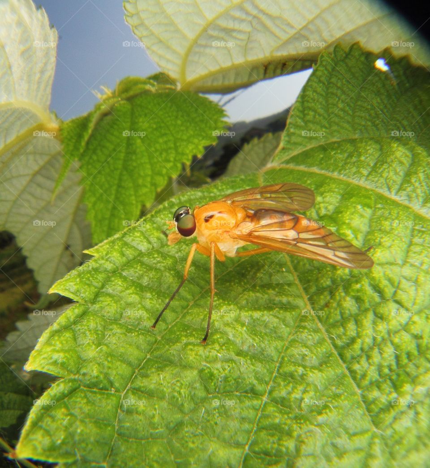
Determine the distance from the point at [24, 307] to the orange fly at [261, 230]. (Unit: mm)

approx. 21 mm

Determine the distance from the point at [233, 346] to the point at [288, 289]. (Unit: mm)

approx. 5 mm

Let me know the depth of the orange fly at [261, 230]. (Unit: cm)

approx. 3.6 cm

